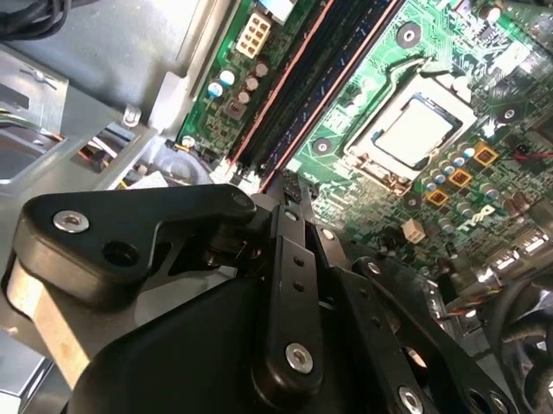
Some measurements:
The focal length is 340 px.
The processor socket seen at (425, 116) and the green motherboard seen at (467, 202) are 76 mm apart.
The object referred to as the processor socket is roughly 68 mm long.
Of the green motherboard seen at (467, 202) and the processor socket, the shallower in depth is the processor socket.
